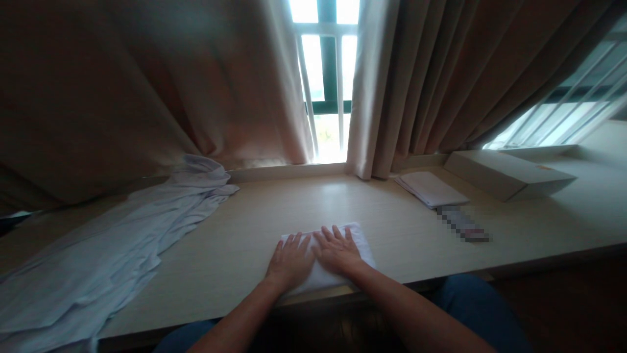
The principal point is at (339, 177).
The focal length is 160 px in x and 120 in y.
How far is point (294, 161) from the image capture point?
2.510ft

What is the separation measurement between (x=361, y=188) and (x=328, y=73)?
2.112 ft

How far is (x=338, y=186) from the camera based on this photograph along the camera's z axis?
78.0cm

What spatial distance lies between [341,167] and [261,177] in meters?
0.41

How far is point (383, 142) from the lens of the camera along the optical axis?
0.61m

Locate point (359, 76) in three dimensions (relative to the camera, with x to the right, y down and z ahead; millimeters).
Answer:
(66, -444, 513)

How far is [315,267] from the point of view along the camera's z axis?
1.231 ft

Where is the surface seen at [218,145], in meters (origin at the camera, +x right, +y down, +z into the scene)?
(-0.529, -0.189, 0.677)

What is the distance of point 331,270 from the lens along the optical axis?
36.3cm

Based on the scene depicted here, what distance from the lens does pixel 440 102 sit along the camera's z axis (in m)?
0.62

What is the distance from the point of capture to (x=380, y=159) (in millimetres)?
672

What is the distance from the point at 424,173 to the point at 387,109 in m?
0.43

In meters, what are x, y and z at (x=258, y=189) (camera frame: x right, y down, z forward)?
(-0.395, 0.079, 0.758)

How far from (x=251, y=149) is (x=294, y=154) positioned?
0.20m

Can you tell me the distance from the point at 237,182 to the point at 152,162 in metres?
0.40

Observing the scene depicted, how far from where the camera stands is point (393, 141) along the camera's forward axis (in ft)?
2.03

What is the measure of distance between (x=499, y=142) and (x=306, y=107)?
2034 mm

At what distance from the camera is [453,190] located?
622 mm
